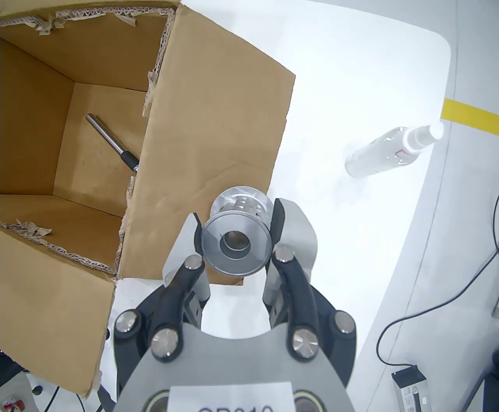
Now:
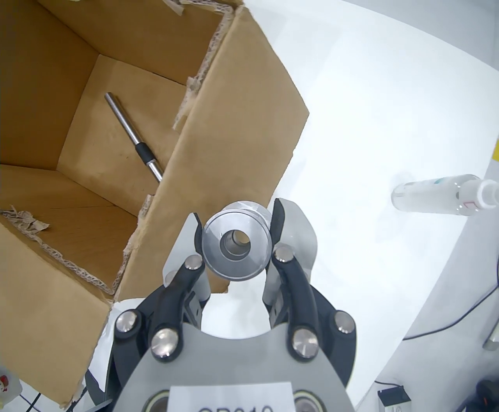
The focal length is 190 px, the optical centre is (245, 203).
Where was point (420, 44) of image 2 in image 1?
[356, 22]
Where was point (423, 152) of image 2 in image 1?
[370, 121]
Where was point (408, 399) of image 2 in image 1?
[423, 378]
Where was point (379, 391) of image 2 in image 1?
[392, 374]
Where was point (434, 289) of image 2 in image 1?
[432, 263]
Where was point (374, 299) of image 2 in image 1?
[346, 265]
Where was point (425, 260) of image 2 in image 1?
[388, 221]
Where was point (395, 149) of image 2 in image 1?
[343, 122]
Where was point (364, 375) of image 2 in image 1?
hidden
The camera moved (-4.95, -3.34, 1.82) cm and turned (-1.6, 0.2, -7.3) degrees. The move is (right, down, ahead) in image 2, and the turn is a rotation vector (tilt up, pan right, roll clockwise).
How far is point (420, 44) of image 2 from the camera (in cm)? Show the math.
In image 1: (356, 22)
Lens distortion: too large to triangulate
Depth by eye: about 24.5 cm
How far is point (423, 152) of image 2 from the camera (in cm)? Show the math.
In image 1: (370, 121)
Lens distortion: too large to triangulate
Depth by eye: about 25.0 cm
